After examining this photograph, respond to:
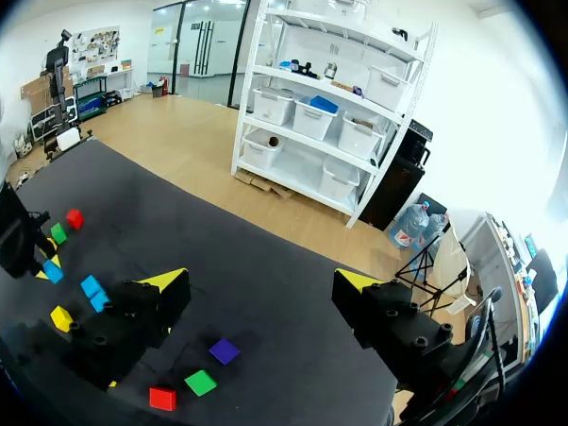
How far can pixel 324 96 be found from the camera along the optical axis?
1.412 metres

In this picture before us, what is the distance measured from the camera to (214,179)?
161.1 centimetres

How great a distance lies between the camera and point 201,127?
225.2 centimetres

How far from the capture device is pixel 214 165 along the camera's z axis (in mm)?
1745

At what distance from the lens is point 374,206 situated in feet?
5.174

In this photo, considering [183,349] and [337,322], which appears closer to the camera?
[183,349]

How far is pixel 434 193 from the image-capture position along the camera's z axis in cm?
153.2

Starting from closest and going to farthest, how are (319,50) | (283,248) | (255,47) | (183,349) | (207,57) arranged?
(183,349), (283,248), (255,47), (319,50), (207,57)

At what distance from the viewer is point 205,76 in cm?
270.3

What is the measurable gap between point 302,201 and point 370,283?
5.278 ft

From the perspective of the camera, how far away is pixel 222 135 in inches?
86.69

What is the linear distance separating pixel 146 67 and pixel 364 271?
479.3 centimetres

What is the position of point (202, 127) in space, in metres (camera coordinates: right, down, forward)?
(-1.030, -1.082, 2.228)

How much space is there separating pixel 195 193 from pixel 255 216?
1.675 feet

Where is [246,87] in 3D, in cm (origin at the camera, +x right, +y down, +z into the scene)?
(-25.3, -89.6, 120.5)

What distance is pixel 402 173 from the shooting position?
1321mm

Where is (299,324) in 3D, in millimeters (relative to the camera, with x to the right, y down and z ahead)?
(29, 186, 295)

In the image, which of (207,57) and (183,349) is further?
(207,57)

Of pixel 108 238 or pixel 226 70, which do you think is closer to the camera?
pixel 108 238

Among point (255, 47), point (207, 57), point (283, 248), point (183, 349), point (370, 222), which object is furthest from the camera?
point (207, 57)

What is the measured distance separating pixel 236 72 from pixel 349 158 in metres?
2.571

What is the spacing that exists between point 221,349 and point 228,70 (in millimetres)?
3545

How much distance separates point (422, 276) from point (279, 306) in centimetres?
159.7
